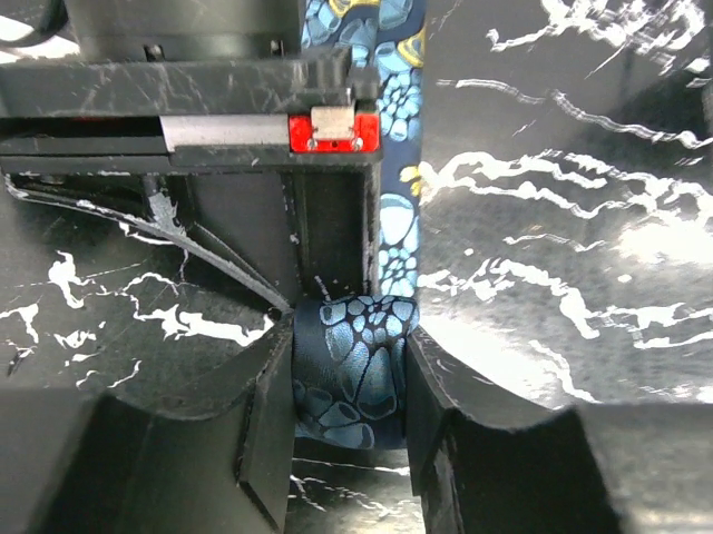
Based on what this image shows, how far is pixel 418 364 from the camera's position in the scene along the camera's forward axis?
0.347 ft

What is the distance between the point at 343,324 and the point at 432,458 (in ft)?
0.176

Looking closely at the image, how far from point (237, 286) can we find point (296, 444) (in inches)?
2.55

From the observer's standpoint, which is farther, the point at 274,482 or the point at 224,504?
the point at 274,482

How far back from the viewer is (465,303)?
0.184m

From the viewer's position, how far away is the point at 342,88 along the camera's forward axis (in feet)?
0.296

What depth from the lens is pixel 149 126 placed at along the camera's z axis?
0.102m

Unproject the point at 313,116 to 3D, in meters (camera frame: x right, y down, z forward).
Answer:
(-0.010, -0.033, 0.093)

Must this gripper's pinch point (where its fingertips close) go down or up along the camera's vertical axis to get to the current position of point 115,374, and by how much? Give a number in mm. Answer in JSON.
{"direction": "down", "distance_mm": 19}

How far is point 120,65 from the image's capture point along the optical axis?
0.288 feet

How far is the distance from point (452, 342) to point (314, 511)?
83 mm

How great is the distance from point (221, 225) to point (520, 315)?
128 millimetres

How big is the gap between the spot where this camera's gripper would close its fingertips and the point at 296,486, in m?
0.064

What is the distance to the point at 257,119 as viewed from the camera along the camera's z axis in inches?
3.83

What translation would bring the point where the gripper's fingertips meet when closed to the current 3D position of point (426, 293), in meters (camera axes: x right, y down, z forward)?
(0.030, -0.010, 0.033)

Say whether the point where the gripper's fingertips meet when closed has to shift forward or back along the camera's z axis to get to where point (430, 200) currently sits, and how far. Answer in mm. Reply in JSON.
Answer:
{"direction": "forward", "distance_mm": 44}

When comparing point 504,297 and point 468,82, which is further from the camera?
point 468,82

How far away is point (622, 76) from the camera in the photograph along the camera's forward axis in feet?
0.740

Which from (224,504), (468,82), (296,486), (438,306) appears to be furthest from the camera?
(468,82)

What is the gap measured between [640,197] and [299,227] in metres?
0.176

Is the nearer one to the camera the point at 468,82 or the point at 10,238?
the point at 10,238

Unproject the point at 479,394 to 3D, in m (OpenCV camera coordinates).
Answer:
(0.023, 0.024, 0.083)

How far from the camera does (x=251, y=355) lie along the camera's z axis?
10.4 centimetres

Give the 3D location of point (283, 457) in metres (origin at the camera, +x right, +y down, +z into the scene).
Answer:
(-0.019, 0.048, 0.111)

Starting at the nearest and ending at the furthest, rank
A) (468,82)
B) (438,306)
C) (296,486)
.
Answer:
(296,486), (438,306), (468,82)

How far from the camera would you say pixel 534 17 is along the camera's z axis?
228 millimetres
